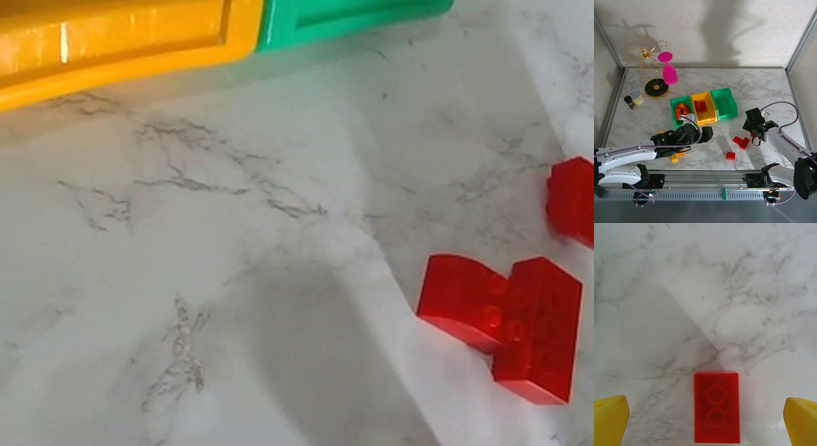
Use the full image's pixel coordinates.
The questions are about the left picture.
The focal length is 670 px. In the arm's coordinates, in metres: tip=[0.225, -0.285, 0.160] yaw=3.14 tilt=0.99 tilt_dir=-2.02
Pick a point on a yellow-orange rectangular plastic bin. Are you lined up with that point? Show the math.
Yellow-orange rectangular plastic bin: at (77, 53)
Spot straight below the gripper: (50, 404)
Offset right in the picture: about -0.014 m, after correcting for the viewing angle (in raw pixels, the point is right of the landing spot)
Offset up in the picture: about 0.105 m
Picture right, in the arm's axes = (cos(yaw), sin(yaw)) = (cos(3.14), sin(3.14)) = (-1.000, 0.002)
Picture up, in the arm's axes = (-sin(yaw), cos(yaw)) = (-0.002, -1.000)
Move = offset right * picture right + offset up * picture up = -0.014 * (-1.000, 0.002) + 0.105 * (-0.002, -1.000) = (0.014, -0.105) m
Goal = tip + move = (0.225, -0.285) + (0.014, -0.105) = (0.239, -0.390) m
Distance to move = sqrt(0.014^2 + (-0.105)^2) = 0.106 m
Lined up (within 0.02 m)? 0.106 >= 0.02, so no
